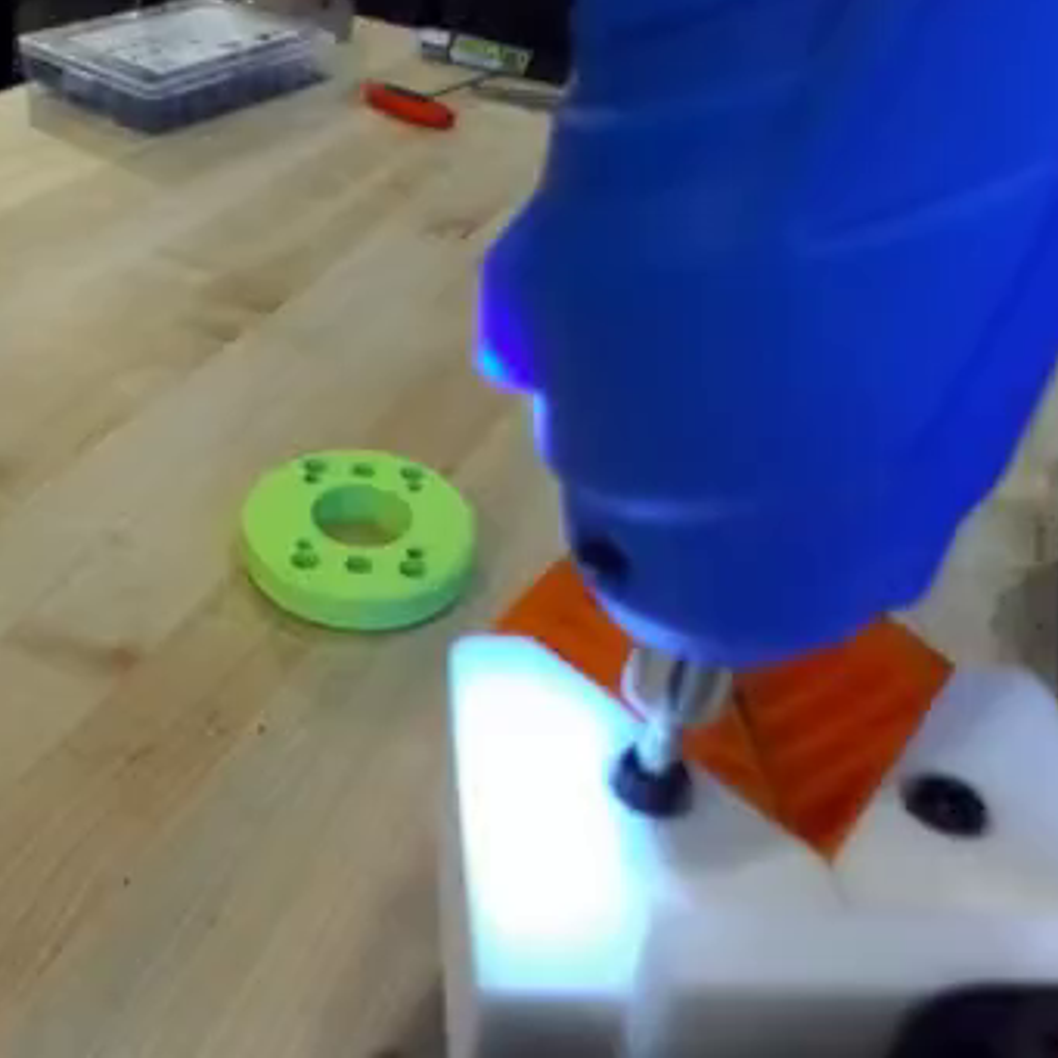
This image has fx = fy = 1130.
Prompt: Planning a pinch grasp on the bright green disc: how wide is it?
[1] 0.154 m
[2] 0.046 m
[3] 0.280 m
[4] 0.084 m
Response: 4

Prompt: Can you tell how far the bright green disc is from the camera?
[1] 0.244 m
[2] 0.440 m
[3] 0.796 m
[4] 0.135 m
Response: 2

